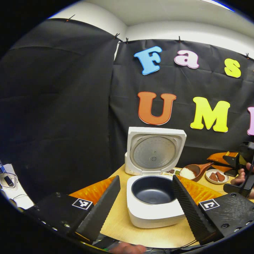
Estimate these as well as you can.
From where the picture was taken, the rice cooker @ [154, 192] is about 442 millimetres away.
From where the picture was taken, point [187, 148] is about 791 millimetres away.
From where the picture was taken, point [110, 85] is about 922 millimetres away.
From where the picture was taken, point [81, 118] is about 748 millimetres away.
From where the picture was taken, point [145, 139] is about 395 millimetres away.
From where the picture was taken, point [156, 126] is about 884 millimetres away.
